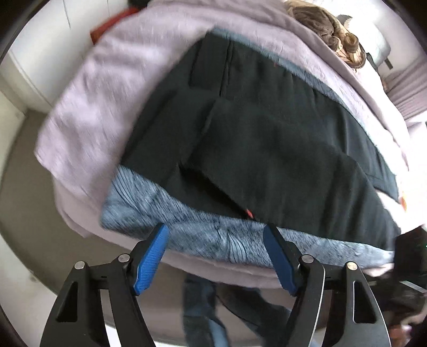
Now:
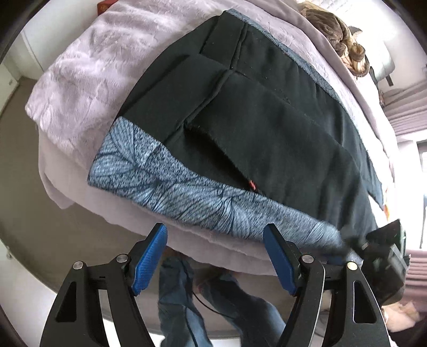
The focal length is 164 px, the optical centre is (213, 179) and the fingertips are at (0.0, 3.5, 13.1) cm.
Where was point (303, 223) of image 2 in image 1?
[304, 240]
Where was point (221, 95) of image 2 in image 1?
[211, 129]
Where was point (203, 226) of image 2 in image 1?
[204, 256]
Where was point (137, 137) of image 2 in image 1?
[137, 185]
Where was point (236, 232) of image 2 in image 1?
[233, 260]
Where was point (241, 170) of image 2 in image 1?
[237, 201]
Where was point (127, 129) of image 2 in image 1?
[127, 178]
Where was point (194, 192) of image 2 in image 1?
[192, 228]
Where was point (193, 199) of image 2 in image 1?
[191, 235]
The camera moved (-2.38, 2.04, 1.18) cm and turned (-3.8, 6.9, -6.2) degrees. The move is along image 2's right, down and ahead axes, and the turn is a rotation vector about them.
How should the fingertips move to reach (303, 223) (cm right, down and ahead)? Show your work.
In image 1: (304, 240)
Lens distortion: large, but it mostly cancels out here
With the camera's turn undone = (304, 240) rotated by (3.8, -6.9, 6.2) degrees = (272, 233)
Parallax in x = 272 − 303 = -31 px
Pixels from centre = 272 − 213 = 59 px
Depth = (focal length × move right − pixels from centre × move ahead) ÷ parallax = (164 × (-2.38) − 59 × 1.18) ÷ (-31) = (-390.32 − 69.62) ÷ (-31) = -459.94 ÷ (-31) = 14.8 cm
Right of the camera ≈ 9.5 cm
Down from the camera ≈ 4.6 cm
Offset = (right, down, depth) − fingertips = (9.5, 4.6, 14.8) − (0.0, 3.5, 13.1) = (9.5, 1.1, 1.7) cm
Between the fingers? no
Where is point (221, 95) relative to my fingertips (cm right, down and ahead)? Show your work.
In image 1: (211, 129)
Lens distortion: small
With the camera's turn undone = (211, 129) rotated by (3.8, -6.9, 6.2) degrees = (197, 115)
Parallax in x = 197 − 221 = -24 px
Pixels from centre = 197 − 213 = -16 px
Depth = (focal length × move right − pixels from centre × move ahead) ÷ parallax = (164 × (-2.38) − (-16) × 1.18) ÷ (-24) = (-390.32 − (-18.88)) ÷ (-24) = -371.44 ÷ (-24) = 15.5 cm
Right of the camera ≈ 0.8 cm
Down from the camera ≈ -8.7 cm
Offset = (right, down, depth) − fingertips = (0.8, -8.7, 15.5) − (0.0, 3.5, 13.1) = (0.8, -12.2, 2.4) cm
Between the fingers? no
